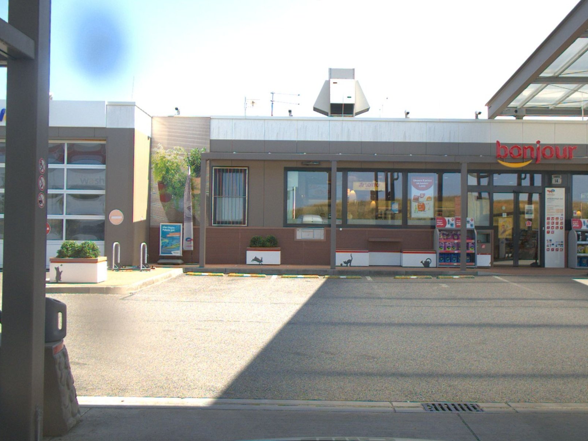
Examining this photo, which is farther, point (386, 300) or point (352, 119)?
point (352, 119)

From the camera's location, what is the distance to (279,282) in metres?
14.5

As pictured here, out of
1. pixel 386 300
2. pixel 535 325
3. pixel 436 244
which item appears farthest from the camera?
pixel 436 244

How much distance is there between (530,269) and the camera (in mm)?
17183

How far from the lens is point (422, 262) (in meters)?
17.6

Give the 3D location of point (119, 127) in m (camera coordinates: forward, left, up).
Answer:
(16.74, 4.87, 2.48)

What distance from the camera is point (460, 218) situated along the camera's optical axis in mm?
17707

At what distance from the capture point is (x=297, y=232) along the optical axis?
59.5ft

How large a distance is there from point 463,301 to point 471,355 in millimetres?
4485

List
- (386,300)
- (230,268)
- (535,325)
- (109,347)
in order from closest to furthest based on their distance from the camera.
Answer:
(109,347)
(535,325)
(386,300)
(230,268)

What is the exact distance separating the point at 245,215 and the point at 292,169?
197cm

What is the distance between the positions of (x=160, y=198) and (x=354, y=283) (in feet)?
23.5

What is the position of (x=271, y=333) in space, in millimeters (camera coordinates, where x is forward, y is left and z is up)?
(8123, 304, -1473)

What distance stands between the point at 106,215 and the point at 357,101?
9.35m

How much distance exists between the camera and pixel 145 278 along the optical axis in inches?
532

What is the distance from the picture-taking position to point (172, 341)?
24.5 ft

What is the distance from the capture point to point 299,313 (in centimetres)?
980

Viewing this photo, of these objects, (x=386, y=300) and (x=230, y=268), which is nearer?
(x=386, y=300)

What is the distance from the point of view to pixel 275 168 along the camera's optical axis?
18.3m

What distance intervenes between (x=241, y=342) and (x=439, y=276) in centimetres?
926

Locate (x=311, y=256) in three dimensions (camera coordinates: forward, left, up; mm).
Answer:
(18204, -546, -1043)

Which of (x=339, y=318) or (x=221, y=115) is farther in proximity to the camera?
(x=221, y=115)

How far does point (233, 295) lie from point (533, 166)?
11.0 m
